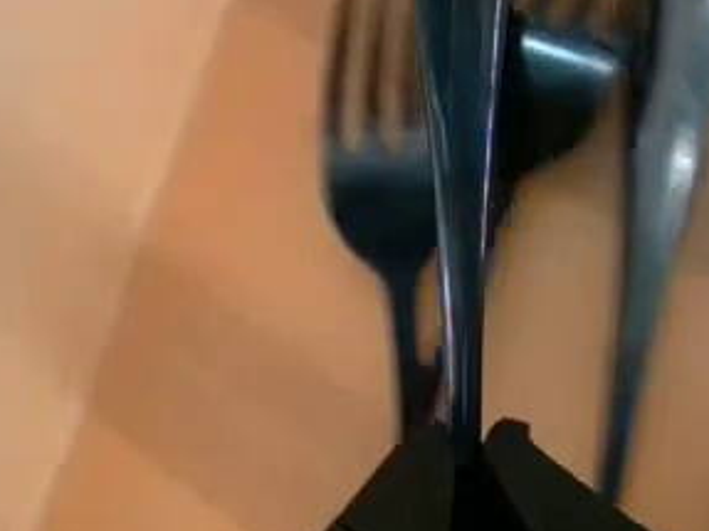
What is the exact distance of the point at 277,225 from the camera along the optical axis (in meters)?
0.17

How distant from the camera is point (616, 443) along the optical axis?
5.67 inches

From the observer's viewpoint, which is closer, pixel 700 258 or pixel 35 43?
pixel 700 258

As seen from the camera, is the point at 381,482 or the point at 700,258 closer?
the point at 381,482

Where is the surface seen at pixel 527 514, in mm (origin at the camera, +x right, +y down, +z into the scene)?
(16, 24, 75)

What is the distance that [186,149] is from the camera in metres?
0.18

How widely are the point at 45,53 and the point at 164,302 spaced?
0.222 ft

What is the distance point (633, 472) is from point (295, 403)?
2.65 inches

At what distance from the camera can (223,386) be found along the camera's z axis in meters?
0.17

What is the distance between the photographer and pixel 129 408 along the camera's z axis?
0.17m

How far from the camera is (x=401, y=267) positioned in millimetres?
157

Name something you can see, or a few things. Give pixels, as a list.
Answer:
- dark fork (460, 146)

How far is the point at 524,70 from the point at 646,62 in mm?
22

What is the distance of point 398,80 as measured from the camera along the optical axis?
160 mm

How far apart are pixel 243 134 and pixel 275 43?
21 mm

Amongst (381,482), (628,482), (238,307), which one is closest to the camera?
(381,482)

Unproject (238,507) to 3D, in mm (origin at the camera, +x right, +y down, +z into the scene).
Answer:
(-24, 50, 164)

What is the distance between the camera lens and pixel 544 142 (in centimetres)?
15.2
